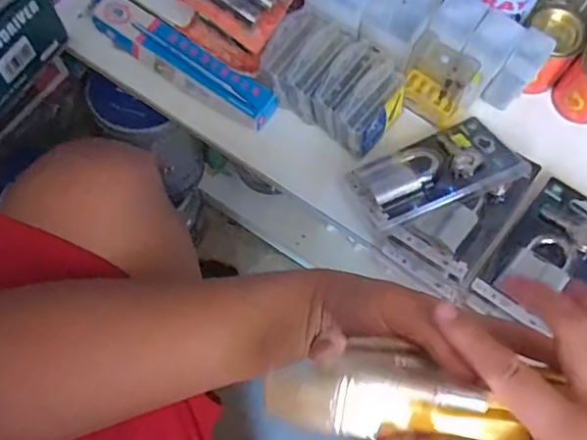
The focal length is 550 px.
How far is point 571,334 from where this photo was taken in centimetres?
27.8

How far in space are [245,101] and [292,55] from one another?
67 millimetres

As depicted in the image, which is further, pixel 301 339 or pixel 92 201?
pixel 92 201

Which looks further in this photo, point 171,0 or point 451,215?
point 171,0

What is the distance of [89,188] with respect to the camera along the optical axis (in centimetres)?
39.0

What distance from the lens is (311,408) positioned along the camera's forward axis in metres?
0.312

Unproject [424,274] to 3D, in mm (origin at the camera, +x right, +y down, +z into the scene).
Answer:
(119, 50, 489)

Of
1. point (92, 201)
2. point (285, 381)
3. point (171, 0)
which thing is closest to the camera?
point (285, 381)

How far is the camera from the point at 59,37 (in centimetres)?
54.2

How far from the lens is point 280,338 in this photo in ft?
1.164

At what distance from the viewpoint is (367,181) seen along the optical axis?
1.581 ft

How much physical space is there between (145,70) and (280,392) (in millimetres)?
380

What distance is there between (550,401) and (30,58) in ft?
1.649

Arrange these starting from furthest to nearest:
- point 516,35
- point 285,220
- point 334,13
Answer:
1. point 285,220
2. point 334,13
3. point 516,35

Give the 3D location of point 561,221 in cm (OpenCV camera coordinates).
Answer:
(24.1, 0.2, 48.5)

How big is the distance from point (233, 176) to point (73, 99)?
25.0 centimetres

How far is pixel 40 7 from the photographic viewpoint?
1.612ft

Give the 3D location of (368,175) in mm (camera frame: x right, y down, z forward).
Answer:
(68, -39, 488)

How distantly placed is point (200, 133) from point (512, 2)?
1.019 feet

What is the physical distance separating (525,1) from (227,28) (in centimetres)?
25.9

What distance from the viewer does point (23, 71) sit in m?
0.513

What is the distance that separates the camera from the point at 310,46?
1.660ft
